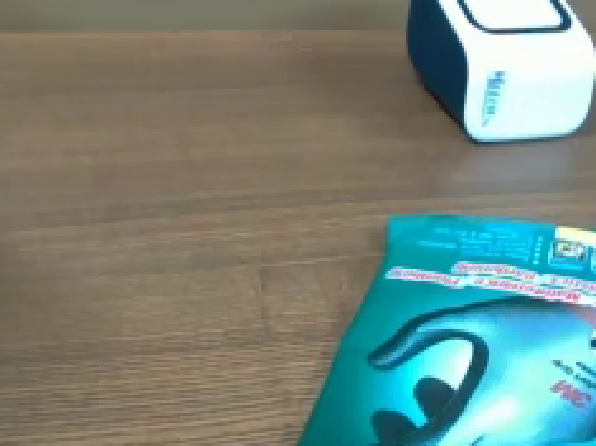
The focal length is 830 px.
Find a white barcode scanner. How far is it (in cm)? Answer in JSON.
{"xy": [500, 46], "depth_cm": 47.9}
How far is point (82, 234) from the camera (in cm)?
39.6
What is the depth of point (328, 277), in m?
0.38
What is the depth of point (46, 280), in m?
0.37
